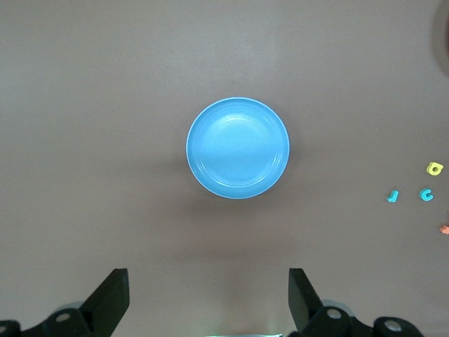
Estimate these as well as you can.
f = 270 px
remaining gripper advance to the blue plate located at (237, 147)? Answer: 38.2 centimetres
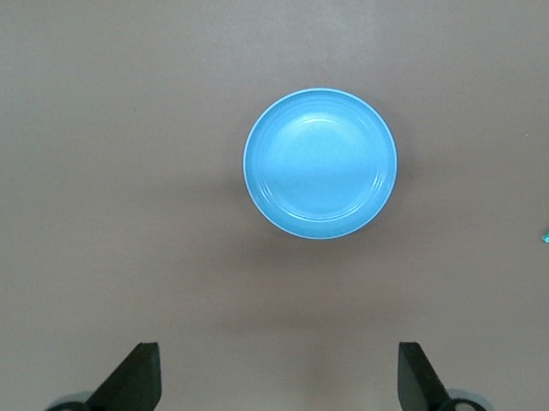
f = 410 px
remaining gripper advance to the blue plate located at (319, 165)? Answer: 38.2 centimetres
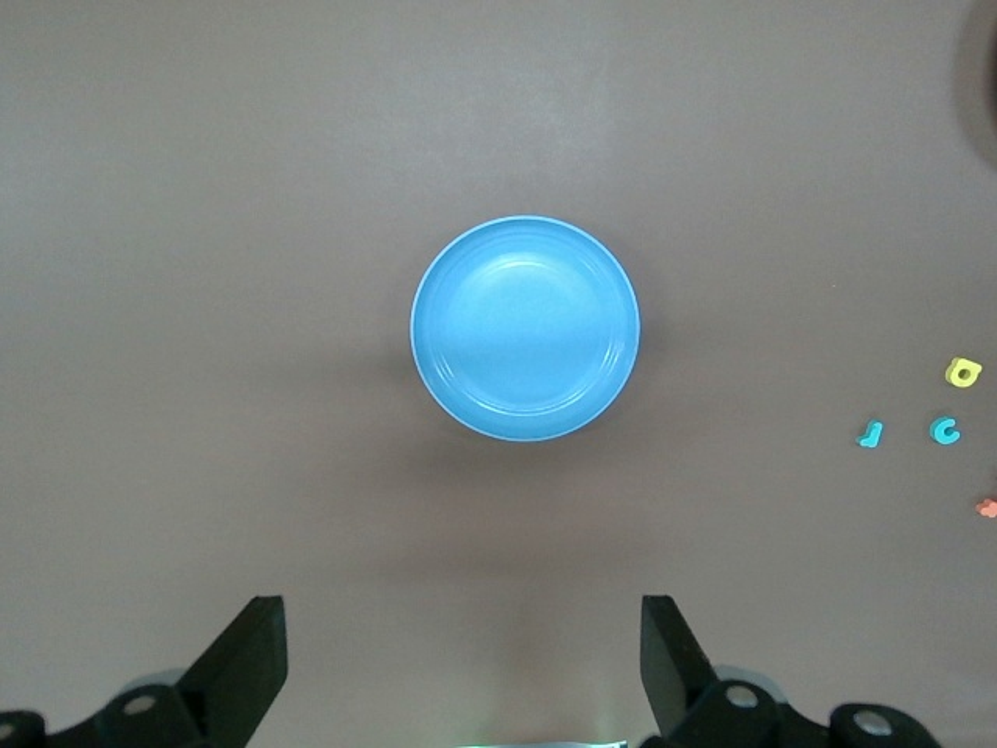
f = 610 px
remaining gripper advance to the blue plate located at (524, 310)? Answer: 37.9 centimetres
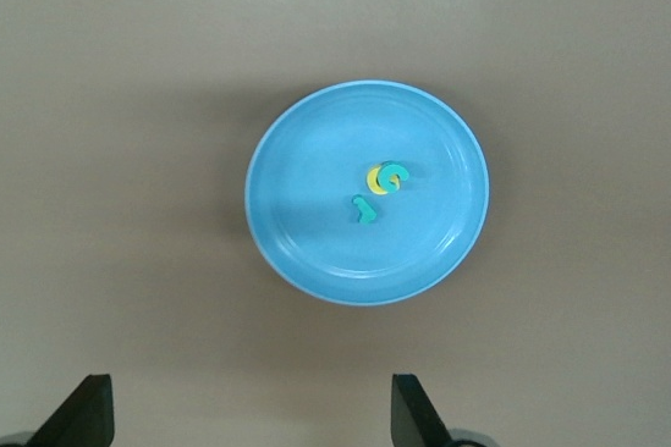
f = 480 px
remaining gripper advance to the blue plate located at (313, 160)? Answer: 24.2 centimetres
